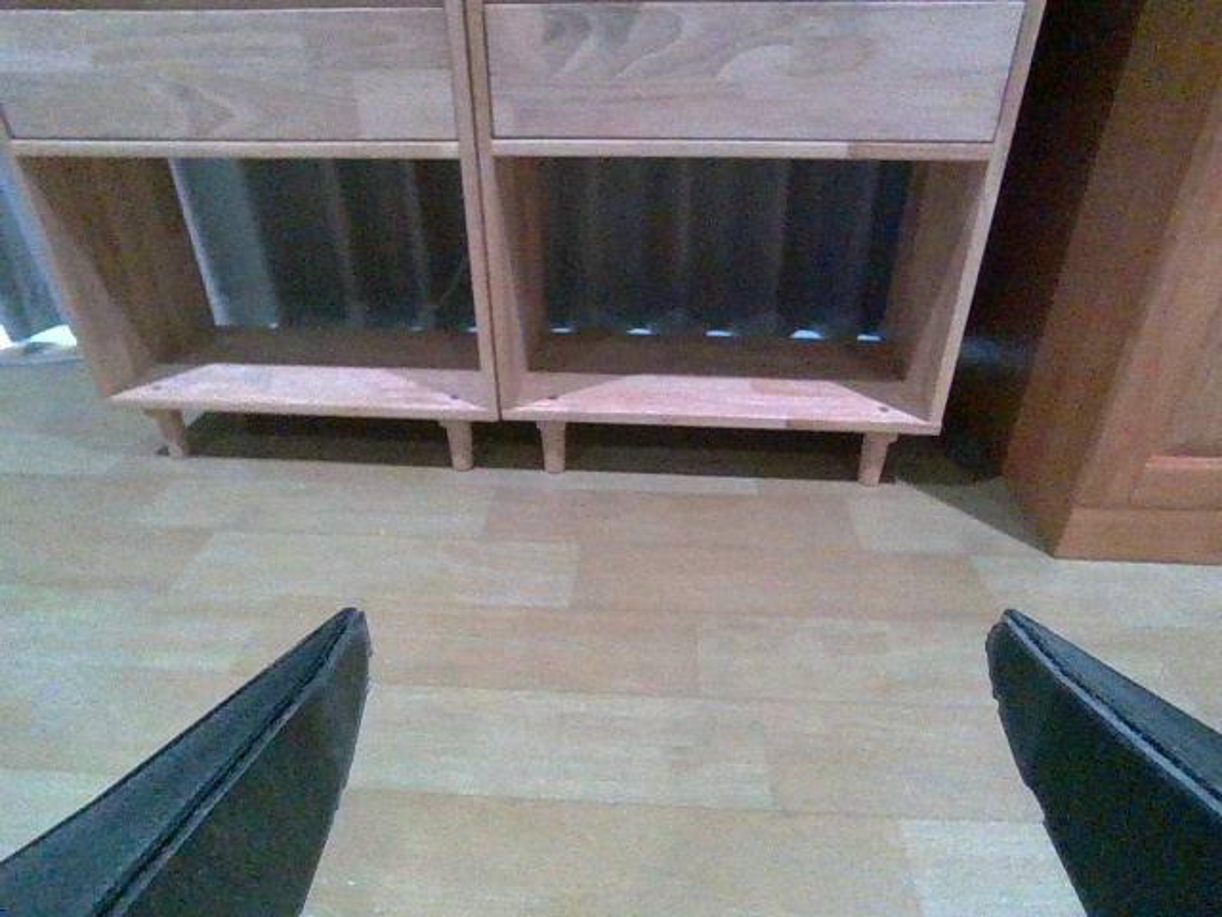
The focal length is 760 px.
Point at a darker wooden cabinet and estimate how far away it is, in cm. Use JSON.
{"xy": [1127, 289], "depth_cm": 80.0}
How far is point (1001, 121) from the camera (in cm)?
79.1
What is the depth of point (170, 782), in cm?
6.9
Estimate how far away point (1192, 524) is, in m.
0.900
